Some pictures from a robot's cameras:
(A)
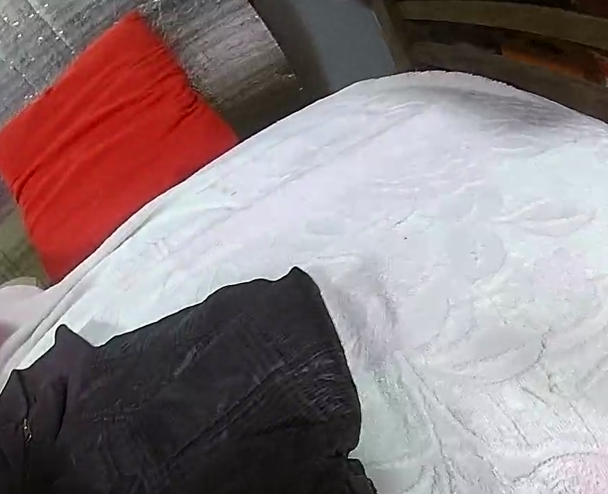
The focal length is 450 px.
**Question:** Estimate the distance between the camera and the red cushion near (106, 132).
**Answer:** Around 64.5 cm.

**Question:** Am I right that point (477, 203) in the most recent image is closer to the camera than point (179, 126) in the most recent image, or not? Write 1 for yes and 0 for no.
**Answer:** 1

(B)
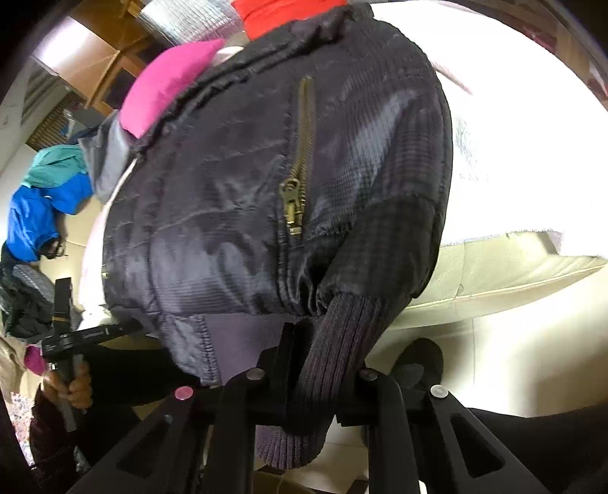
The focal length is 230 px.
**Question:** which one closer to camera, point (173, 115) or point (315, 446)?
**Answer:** Point (315, 446) is the nearer one.

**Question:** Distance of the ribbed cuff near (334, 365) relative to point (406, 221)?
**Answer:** Around 5.5 cm.

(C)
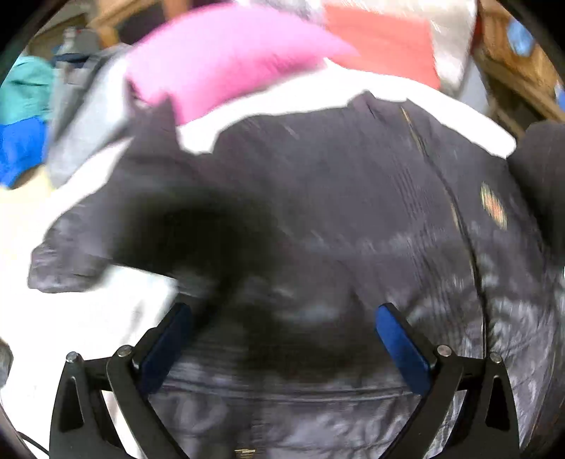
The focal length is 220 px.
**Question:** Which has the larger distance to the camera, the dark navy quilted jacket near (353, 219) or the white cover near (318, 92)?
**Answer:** That's the white cover.

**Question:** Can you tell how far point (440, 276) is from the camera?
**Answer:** Its depth is about 12.9 cm.

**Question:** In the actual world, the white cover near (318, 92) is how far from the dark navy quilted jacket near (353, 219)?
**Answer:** 30.5 cm or so.

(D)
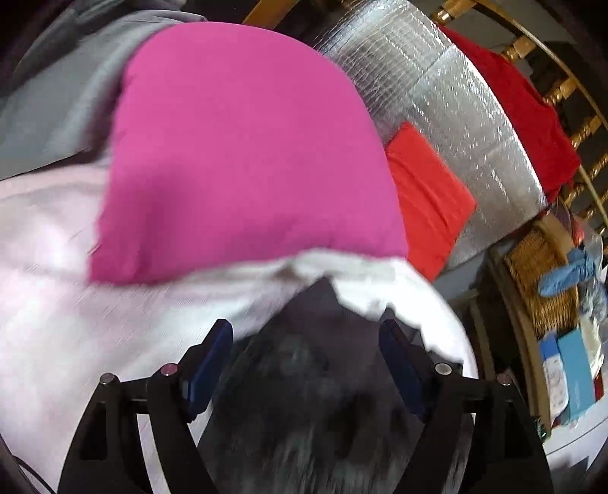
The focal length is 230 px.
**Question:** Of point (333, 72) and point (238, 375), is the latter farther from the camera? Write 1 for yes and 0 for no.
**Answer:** 0

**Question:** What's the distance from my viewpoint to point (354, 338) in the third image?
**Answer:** Close to 11.6 cm.

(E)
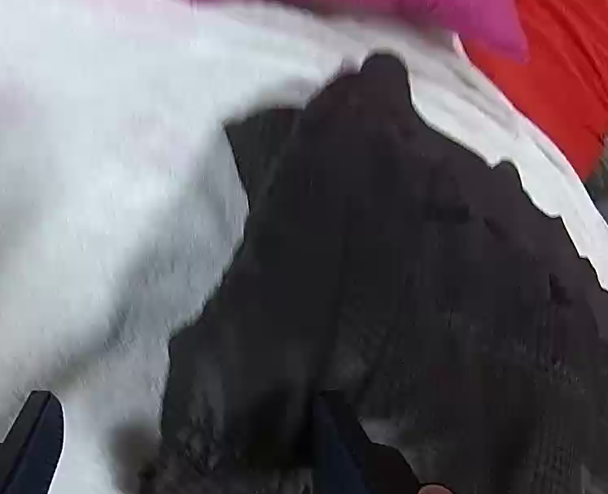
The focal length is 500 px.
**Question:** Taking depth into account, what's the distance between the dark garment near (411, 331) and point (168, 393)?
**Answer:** Close to 9.1 cm.

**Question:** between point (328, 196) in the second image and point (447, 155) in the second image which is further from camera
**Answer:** Point (328, 196) in the second image, by depth.

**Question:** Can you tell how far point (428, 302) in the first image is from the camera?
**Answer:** About 24.5 cm from the camera.

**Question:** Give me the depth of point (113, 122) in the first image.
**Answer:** 64.6 cm from the camera.

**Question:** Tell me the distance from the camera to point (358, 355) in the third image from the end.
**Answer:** Approximately 11.0 cm.

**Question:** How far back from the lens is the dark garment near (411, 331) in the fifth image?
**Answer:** 17.2 cm.

